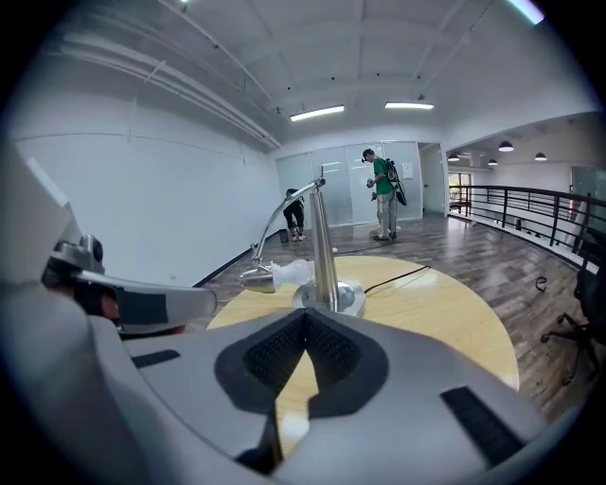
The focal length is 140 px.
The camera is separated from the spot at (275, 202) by 15.5 feet.
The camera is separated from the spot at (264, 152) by 14.0 feet.
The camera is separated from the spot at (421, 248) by 6.6 feet.
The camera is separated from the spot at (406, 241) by 8.0 feet.
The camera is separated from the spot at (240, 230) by 10.1 feet.
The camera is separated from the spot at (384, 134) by 11.4 feet.
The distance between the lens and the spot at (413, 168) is 11.5 feet.
